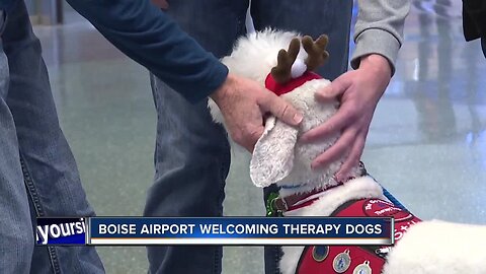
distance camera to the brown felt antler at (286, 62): 169 centimeters.
